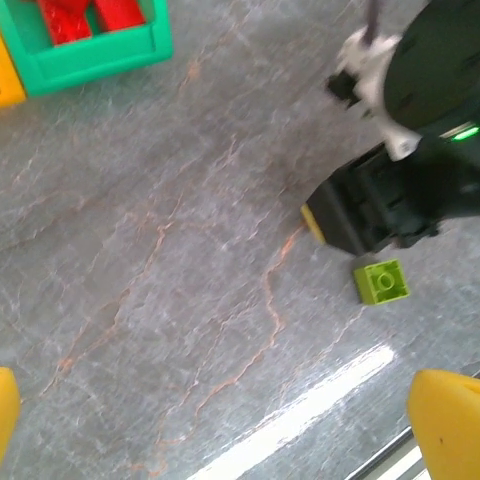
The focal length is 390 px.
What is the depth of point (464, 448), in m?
0.075
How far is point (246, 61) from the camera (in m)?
0.369
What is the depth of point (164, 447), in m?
0.287
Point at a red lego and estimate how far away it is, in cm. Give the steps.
Pixel: (117, 17)
Edge pixels: (98, 16), (143, 16)
Size in pixels = 143 - 98 = 45 px
True size ≈ 3.6 cm
Distance = focal length × true size / size in pixels = 390 × 3.6 / 45 = 31.2 cm
